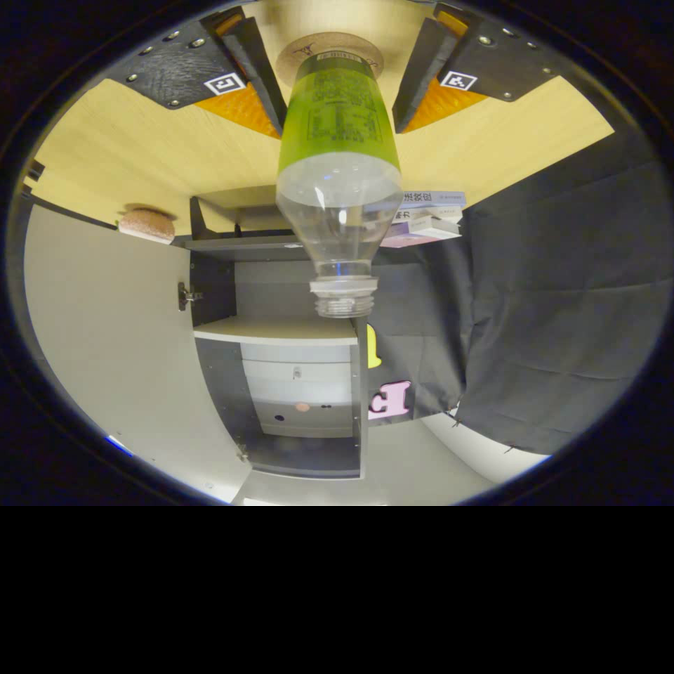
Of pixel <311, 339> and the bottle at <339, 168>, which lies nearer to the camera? The bottle at <339, 168>.
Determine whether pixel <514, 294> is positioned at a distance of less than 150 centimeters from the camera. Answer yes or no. Yes.
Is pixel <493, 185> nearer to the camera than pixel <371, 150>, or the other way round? Pixel <371, 150>.
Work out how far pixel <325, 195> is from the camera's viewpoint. 10.2 centimeters.
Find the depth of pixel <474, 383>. 94.1 centimeters.
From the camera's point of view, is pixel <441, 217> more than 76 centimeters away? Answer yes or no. No.
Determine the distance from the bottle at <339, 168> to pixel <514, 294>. 104.3 centimeters.
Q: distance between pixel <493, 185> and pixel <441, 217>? 16.7 centimeters.
